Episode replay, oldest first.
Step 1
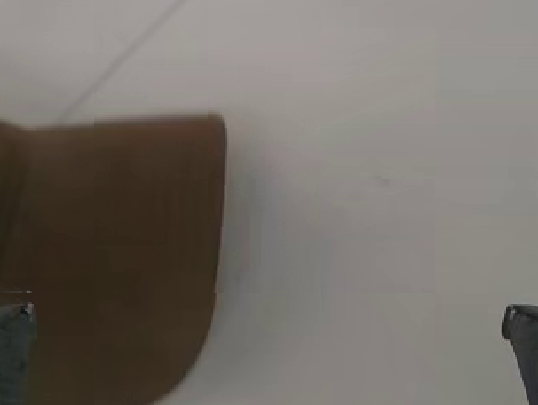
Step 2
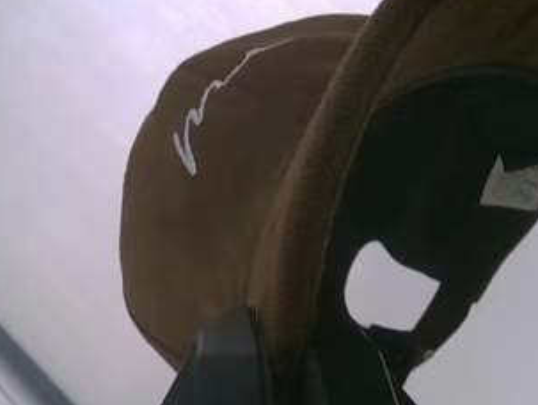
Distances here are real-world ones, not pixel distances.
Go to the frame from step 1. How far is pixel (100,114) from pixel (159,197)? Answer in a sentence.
As the crow flies, pixel (100,114) to pixel (159,197) is 3.2 inches.

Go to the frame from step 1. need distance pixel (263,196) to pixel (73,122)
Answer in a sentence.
In the real scene, pixel (263,196) and pixel (73,122) are separated by 4.3 inches, point to point.

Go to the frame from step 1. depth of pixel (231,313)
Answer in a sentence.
The scene depth at pixel (231,313) is 10.2 inches.

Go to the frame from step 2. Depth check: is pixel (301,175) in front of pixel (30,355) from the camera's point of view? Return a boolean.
True

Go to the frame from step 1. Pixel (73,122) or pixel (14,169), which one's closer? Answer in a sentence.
Comparing pixel (14,169) and pixel (73,122), the smaller distance from the camera belongs to pixel (14,169).

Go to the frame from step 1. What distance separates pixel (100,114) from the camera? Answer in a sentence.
The camera sees pixel (100,114) at a depth of 13.1 inches.

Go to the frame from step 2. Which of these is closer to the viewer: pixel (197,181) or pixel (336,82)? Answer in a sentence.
The nearer to the camera, of pixel (197,181) and pixel (336,82), is pixel (336,82).

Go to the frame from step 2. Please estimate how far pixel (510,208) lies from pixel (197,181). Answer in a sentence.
The distance from pixel (510,208) to pixel (197,181) is 2.8 inches.

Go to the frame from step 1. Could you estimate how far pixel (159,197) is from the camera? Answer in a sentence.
The distance between the camera and pixel (159,197) comes out to 10.7 inches.

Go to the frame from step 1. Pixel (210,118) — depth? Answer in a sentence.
In camera coordinates, pixel (210,118) has a depth of 11.6 inches.

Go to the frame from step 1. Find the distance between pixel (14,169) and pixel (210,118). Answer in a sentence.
The vector from pixel (14,169) to pixel (210,118) has a length of 3.2 inches.

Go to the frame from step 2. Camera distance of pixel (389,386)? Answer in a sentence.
The depth of pixel (389,386) is 3.0 inches.

